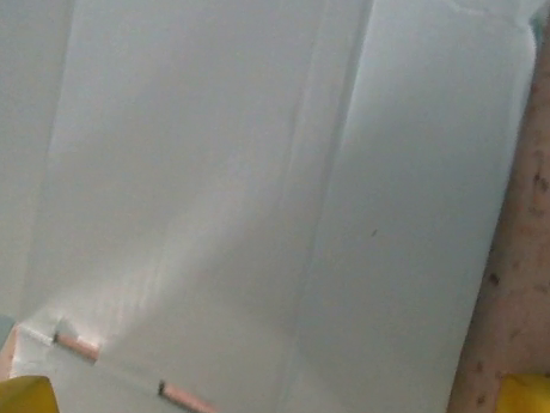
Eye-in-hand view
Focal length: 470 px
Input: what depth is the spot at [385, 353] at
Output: 10.8 cm
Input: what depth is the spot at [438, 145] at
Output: 10.5 cm
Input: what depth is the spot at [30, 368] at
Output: 15.8 cm
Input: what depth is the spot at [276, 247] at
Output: 12.1 cm
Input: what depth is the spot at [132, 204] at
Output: 14.1 cm
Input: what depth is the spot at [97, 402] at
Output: 14.4 cm
